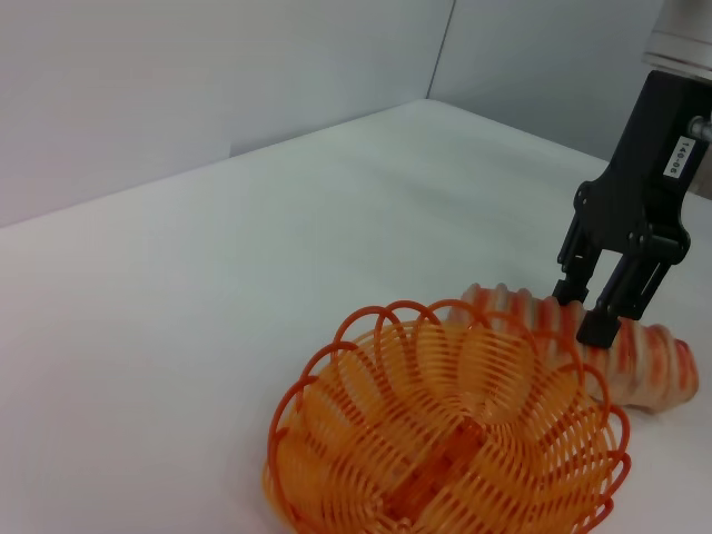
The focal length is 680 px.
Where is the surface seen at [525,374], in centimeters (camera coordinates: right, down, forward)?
(9.0, 5.3, 34.7)

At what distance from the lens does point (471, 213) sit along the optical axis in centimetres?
57.8

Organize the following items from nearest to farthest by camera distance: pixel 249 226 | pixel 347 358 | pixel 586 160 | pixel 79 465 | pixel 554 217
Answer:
1. pixel 79 465
2. pixel 347 358
3. pixel 249 226
4. pixel 554 217
5. pixel 586 160

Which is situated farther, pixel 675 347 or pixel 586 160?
pixel 586 160

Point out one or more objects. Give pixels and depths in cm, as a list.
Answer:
- grey wall (224, 67): 51.7 cm

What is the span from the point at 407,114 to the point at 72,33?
1.490 feet

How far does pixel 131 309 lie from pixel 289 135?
1.016ft

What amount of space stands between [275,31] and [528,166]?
1.008ft

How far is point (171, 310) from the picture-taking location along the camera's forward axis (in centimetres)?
38.1

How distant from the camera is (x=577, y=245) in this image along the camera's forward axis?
39.2 centimetres

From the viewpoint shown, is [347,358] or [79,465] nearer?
[79,465]

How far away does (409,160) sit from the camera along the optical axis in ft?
2.155

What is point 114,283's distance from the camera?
393 millimetres

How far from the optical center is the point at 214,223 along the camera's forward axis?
47.5 centimetres

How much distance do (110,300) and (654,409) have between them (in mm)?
312

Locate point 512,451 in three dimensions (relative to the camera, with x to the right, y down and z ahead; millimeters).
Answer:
(78, 86, 325)

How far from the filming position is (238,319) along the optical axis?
386 mm

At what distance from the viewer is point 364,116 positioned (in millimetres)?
747
